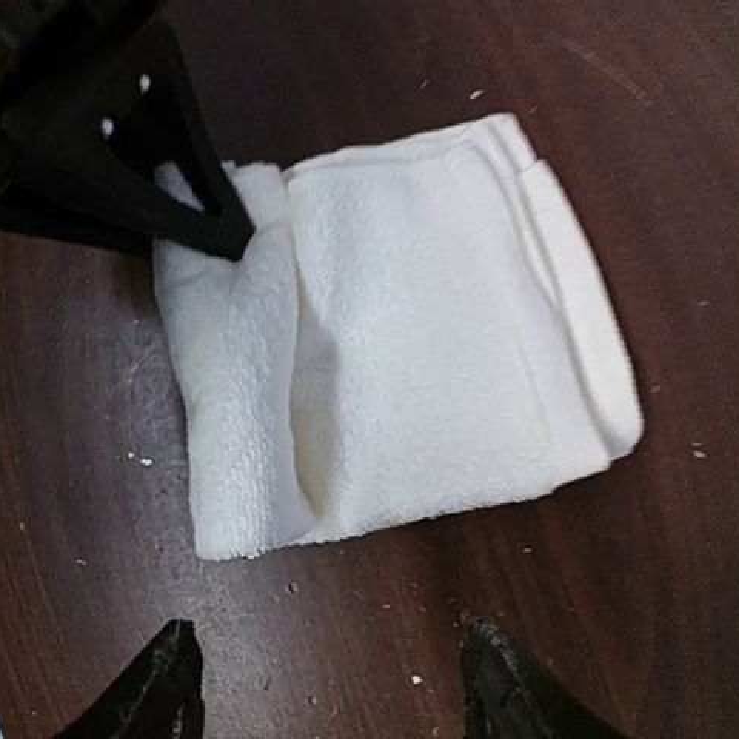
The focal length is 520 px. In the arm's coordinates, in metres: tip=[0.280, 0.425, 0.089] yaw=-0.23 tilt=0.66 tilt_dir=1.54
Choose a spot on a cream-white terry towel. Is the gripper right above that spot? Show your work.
Cream-white terry towel: pixel (405, 357)
Where the gripper would land: (364, 581)
Gap right in the picture ≈ 0.016 m
Gap up in the picture ≈ 0.069 m
Picture right, in the arm's axes = (cos(yaw), sin(yaw)) = (cos(-0.23), sin(-0.23)) = (0.974, -0.228)
Picture up, in the arm's axes = (-sin(yaw), cos(yaw)) = (0.228, 0.974)
Move = gap right * picture right + gap up * picture up = 0.016 * (0.974, -0.228) + 0.069 * (0.228, 0.974) = (0.031, 0.064) m
Goal = tip + move = (0.280, 0.425) + (0.031, 0.064) = (0.311, 0.489) m
Length of the move = sqrt(0.031^2 + 0.064^2) = 0.071 m
Lined up (within 0.02 m)? 0.071 >= 0.02, so no
